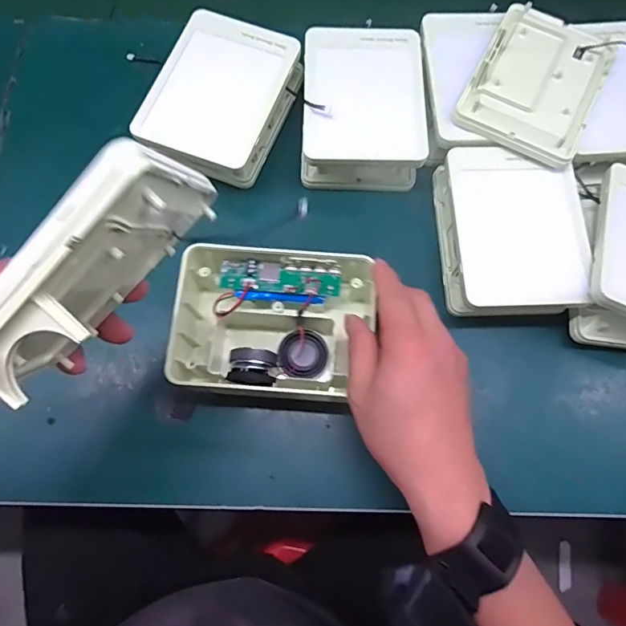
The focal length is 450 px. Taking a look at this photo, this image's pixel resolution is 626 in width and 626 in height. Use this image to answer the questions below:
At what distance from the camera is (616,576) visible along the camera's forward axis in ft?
2.979

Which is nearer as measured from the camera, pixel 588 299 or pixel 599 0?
pixel 588 299

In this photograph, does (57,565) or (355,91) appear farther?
(57,565)

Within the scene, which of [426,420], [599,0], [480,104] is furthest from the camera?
[599,0]

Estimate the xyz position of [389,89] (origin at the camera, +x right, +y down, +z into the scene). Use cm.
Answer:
(6.5, -18.7, 38.7)

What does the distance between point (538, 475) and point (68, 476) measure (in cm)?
35.7

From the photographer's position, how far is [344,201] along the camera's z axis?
42.1cm

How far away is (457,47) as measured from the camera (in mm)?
392

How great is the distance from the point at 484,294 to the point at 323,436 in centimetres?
16.2

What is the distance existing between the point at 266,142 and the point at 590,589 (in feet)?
3.721

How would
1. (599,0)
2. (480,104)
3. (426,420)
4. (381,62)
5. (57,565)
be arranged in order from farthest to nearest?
(599,0) → (57,565) → (381,62) → (480,104) → (426,420)

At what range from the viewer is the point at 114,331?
0.857ft

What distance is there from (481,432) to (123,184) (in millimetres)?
303

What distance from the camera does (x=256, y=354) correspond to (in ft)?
1.081

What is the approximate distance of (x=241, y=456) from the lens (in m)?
0.338

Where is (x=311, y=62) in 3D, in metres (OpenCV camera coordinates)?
(-0.001, -0.212, 0.394)

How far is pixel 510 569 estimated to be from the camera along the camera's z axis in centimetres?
24.4

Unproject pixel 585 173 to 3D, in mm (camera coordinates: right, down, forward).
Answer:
(233, -118, 387)

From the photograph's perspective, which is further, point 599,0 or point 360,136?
point 599,0

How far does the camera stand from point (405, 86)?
38.8 cm

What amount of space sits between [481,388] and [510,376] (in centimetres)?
2.6

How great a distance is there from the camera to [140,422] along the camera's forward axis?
1.165 feet

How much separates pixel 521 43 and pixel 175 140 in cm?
29.9
